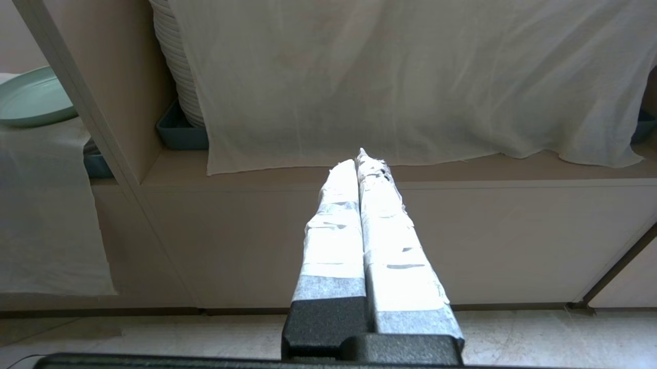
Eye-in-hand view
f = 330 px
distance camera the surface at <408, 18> approx. 0.415m
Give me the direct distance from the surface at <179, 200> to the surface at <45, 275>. approx. 0.266m
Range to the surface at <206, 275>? approx. 0.616m
